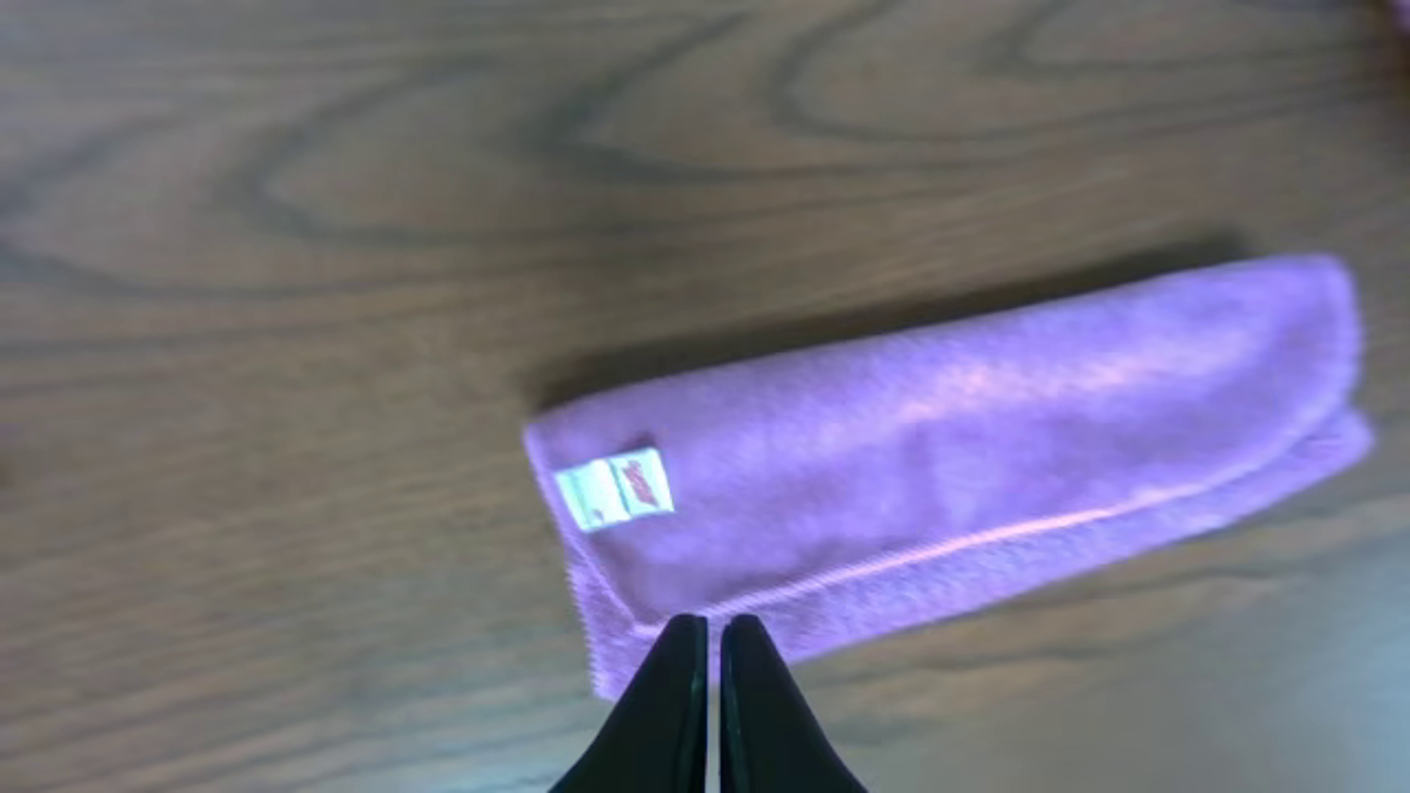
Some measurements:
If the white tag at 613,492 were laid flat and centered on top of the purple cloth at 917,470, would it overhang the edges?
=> No
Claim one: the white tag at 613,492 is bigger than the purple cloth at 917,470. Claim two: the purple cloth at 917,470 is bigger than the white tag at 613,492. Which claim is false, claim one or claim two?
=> Claim one
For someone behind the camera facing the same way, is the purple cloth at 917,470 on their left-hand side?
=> No
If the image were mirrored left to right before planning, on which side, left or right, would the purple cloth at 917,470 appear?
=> Left
